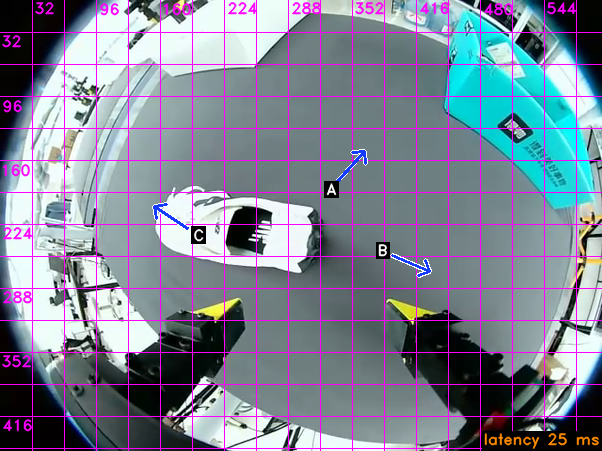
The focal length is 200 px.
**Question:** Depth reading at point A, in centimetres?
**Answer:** 27.4cm.

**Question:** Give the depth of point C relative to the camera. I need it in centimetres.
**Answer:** 33.5cm.

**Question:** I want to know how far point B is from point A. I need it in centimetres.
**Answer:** 20.4cm.

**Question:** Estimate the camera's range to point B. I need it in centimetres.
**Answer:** 25.4cm.

